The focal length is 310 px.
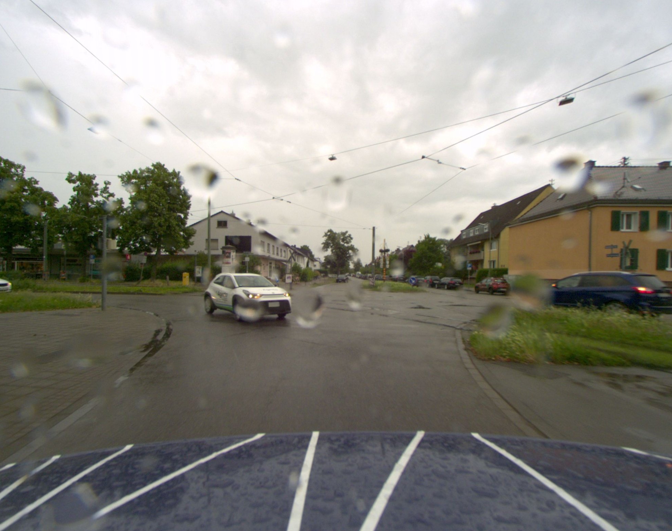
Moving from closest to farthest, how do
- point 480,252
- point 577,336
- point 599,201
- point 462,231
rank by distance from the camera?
1. point 577,336
2. point 599,201
3. point 480,252
4. point 462,231

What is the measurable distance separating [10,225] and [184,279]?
67.7ft

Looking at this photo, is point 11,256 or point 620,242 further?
point 11,256

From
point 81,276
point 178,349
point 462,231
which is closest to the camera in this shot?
point 178,349

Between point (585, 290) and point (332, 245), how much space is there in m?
67.1

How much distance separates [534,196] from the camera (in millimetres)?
43192

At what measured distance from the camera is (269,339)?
24.7ft

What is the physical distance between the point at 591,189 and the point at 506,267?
10903 millimetres

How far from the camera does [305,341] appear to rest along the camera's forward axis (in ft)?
23.9

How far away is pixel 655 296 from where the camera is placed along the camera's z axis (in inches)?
409

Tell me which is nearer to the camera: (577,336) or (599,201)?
(577,336)

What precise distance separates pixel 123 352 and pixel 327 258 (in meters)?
67.6

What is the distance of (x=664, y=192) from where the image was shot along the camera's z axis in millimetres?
24989

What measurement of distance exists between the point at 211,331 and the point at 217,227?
116 ft

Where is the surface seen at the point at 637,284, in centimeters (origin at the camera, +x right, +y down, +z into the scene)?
(1005, 67, 1111)

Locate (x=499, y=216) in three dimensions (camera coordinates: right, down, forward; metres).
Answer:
(24.52, -7.30, 49.17)

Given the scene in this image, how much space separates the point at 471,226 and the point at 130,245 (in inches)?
1935

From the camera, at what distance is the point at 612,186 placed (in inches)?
1003

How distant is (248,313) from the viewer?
9.07m

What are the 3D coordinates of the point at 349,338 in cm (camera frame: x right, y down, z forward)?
(30, 182, 772)

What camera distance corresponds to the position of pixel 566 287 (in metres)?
13.0

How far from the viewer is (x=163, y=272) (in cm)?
3593

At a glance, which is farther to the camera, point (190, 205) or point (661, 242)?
point (190, 205)
